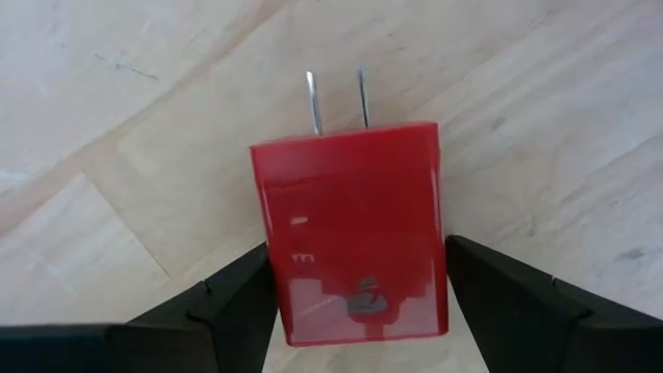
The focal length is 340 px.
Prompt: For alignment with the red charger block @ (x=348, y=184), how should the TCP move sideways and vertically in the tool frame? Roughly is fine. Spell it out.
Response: left by seven millimetres and up by twenty-nine millimetres

